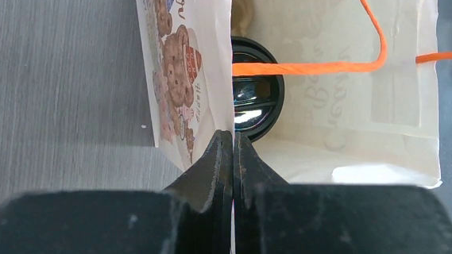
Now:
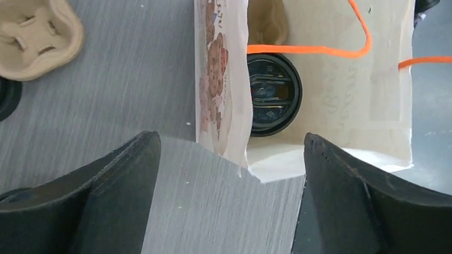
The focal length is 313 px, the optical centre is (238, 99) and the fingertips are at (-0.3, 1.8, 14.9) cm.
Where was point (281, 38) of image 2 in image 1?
[246, 18]
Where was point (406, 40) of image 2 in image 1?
[426, 26]
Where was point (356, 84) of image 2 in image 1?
[349, 75]
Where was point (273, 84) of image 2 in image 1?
[252, 82]
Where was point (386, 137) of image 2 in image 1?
[398, 144]
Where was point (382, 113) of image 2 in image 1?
[391, 114]
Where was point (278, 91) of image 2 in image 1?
[258, 90]
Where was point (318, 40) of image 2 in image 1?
[294, 20]
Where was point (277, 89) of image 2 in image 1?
[257, 87]
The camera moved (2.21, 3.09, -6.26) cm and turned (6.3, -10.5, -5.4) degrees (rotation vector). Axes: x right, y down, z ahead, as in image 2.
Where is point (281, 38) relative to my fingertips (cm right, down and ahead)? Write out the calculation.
Same point in image 1: (246, 18)
Lens distortion: small
With the camera's turn undone = (246, 18) rotated by (-6.3, 10.5, 5.4) degrees = (310, 56)
Parallax in x = 310 − 281 = 29 px
Pixels from centre = 310 − 238 = 72 px
Depth = (focal length × move right − pixels from centre × move ahead) ÷ parallax = (313 × 2.21 − 72 × (-6.26)) ÷ 29 = (691.73 − (-450.72)) ÷ 29 = 1142.45 ÷ 29 = 39.4 cm
Right of the camera = (x − centre x) × depth ÷ focal length = (281 − 238) × 39.4 ÷ 313 = 5.4 cm
Down from the camera = (y − centre y) × depth ÷ focal length = (38 − 99) × 39.4 ÷ 313 = -7.7 cm
From the fingertips = (right, down, depth) − fingertips = (5.4, -7.7, 39.4) − (-0.3, 1.8, 14.9) = (5.7, -9.5, 24.5) cm
If I closed now, would that point be between the fingertips? no
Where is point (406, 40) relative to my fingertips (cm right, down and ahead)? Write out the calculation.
Same point in image 1: (426, 26)
Lens distortion: small
With the camera's turn undone = (426, 26) rotated by (-6.3, 10.5, 5.4) degrees = (516, 77)
Parallax in x = 516 − 406 = 110 px
Pixels from centre = 516 − 238 = 278 px
Depth = (focal length × move right − pixels from centre × move ahead) ÷ parallax = (313 × 2.21 − 278 × (-6.26)) ÷ 110 = (691.73 − (-1740.28)) ÷ 110 = 2432.01 ÷ 110 = 22.1 cm
Right of the camera = (x − centre x) × depth ÷ focal length = (406 − 238) × 22.1 ÷ 313 = 11.9 cm
Down from the camera = (y − centre y) × depth ÷ focal length = (40 − 99) × 22.1 ÷ 313 = -4.2 cm
From the fingertips = (right, down, depth) − fingertips = (11.9, -4.2, 22.1) − (-0.3, 1.8, 14.9) = (12.2, -6.0, 7.2) cm
If I closed now, would that point be between the fingertips? no
